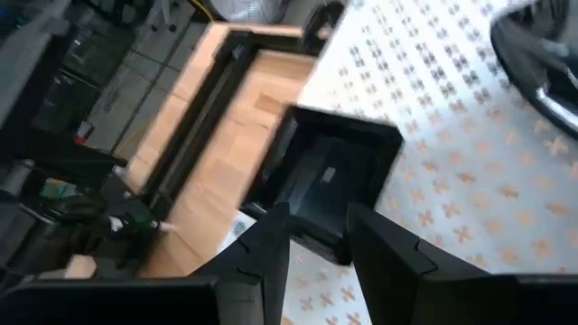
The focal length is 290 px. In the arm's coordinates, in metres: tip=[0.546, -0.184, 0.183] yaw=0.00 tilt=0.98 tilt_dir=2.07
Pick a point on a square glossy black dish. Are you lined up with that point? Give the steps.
Square glossy black dish: pixel (330, 184)
Spot straight below the gripper: (369, 234)
Error right in the image ≈ -0.007 m
Error up in the image ≈ 0.020 m
Image right, in the arm's axes = (cos(yaw), sin(yaw)) = (cos(0.00), sin(0.00)) = (1.000, 0.000)
Image up, in the arm's axes = (-sin(yaw), cos(yaw)) = (0.000, 1.000)
Move = error right × image right + error up × image up = -0.007 × (1.000, 0.000) + 0.020 × (0.000, 1.000) = (-0.007, 0.020) m
New position = tip + move = (0.546, -0.184) + (-0.007, 0.020) = (0.539, -0.164) m
Length of the move = √((-0.007)² + 0.020²) = 0.021 m
Lined up (within 0.02 m)? 0.021 ≥ 0.02, so no
